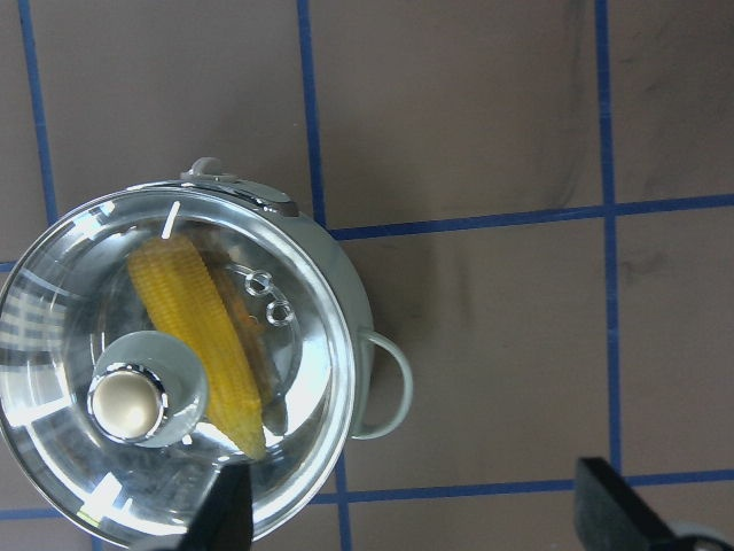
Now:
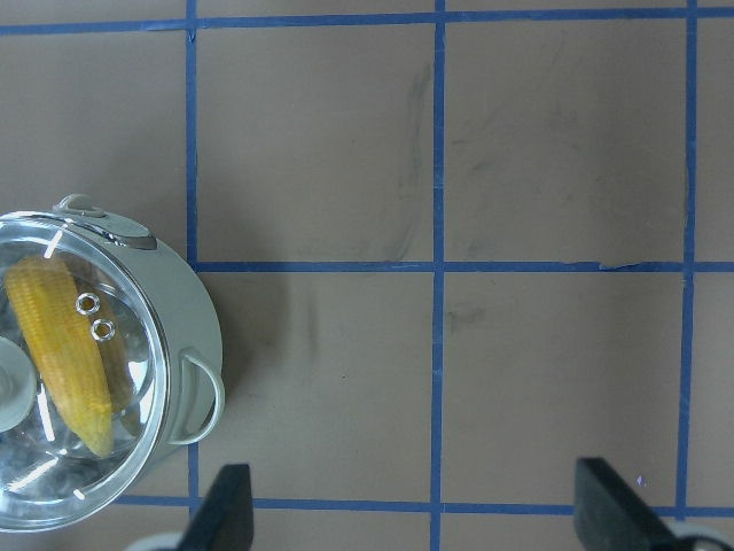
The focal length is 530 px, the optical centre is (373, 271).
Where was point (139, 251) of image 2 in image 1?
[290, 219]
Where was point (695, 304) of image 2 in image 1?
out of view
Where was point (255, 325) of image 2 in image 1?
[399, 296]
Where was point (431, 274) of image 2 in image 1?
[601, 220]
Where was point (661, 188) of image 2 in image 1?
out of view
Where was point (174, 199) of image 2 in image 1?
[295, 159]
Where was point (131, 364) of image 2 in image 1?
[275, 353]
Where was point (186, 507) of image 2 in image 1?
[336, 503]
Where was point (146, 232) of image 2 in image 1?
[286, 197]
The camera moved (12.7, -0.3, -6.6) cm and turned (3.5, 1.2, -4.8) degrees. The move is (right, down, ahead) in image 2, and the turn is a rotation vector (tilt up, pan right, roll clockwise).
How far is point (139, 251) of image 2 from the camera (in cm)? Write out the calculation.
Same point in image 1: (290, 219)
Lens distortion: small
With the camera's turn undone = (290, 219) rotated by (-3.5, -1.2, 4.8) degrees = (282, 244)
Shift in x = 282 − 139 = 143 px
Pixels from centre = 282 − 373 = -91 px
Depth = (focal length × move right − pixels from centre × move ahead) ÷ shift = (530 × 12.7 − (-91) × (-6.6)) ÷ 143 = (6731 − 600.6) ÷ 143 = 6130.4 ÷ 143 = 42.9 cm
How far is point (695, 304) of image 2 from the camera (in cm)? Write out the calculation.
Same point in image 1: out of view, so can't triangulate
Estimated depth ≈ 50.5 cm
